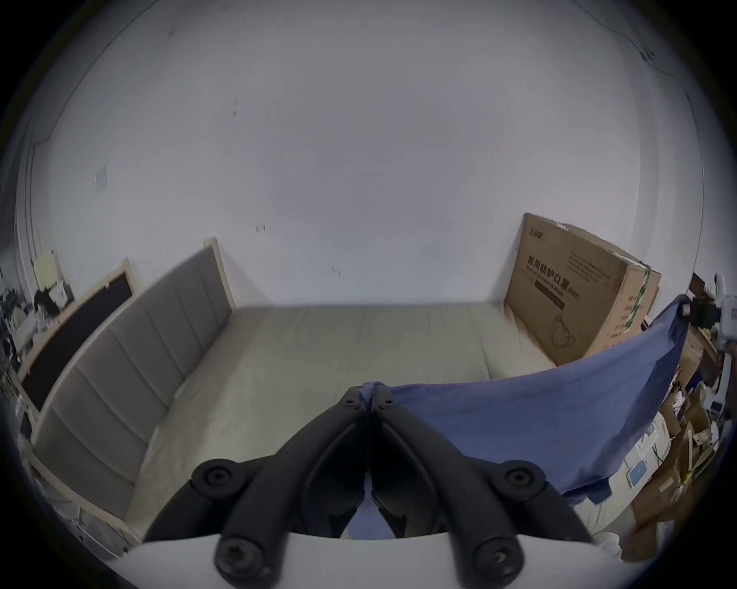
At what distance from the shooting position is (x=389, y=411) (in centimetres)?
8.1

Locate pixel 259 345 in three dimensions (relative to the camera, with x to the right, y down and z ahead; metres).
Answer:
(-0.442, 0.204, 0.797)

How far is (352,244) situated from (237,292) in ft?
2.21

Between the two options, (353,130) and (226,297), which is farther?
(226,297)

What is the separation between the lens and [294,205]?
84.0cm

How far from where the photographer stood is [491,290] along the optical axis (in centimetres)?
107.2

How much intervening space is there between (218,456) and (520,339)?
1187 millimetres

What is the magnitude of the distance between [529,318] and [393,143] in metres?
1.00

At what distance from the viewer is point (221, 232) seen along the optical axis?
869mm

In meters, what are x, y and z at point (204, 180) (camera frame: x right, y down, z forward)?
(-0.768, -0.540, 0.735)

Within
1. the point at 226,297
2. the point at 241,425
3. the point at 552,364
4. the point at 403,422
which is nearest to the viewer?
the point at 403,422

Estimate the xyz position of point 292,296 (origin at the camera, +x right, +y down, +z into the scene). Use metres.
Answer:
(-0.387, 0.008, 1.056)

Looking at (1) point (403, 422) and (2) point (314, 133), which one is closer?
(1) point (403, 422)

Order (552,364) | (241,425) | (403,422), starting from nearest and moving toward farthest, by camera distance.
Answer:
1. (403,422)
2. (241,425)
3. (552,364)

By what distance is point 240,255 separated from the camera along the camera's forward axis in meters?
0.94

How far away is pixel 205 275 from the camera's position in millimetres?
795

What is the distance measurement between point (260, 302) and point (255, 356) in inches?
15.87

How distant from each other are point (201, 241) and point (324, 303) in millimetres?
735

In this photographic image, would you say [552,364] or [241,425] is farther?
[552,364]

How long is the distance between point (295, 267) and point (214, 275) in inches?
15.92

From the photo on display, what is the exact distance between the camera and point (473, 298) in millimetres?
1090

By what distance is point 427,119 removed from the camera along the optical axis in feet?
2.19

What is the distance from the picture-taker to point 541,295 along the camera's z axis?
788mm
